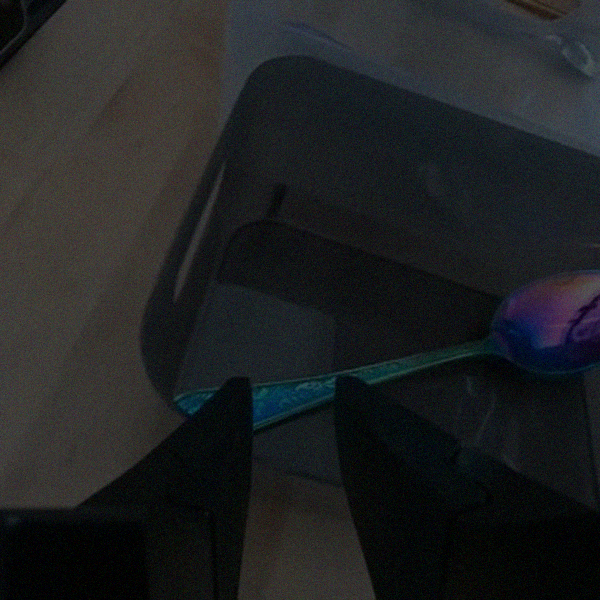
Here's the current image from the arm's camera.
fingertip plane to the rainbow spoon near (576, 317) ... 103 mm
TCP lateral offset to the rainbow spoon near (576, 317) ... 119 mm to the right
